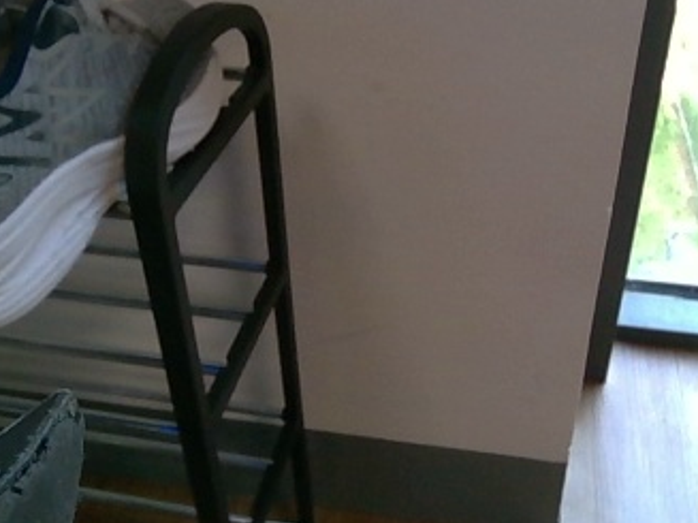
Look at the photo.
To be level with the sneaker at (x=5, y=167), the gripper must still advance 25.9 centimeters.
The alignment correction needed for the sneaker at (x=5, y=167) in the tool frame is 16.7 centimeters to the left and 9.2 centimeters down.
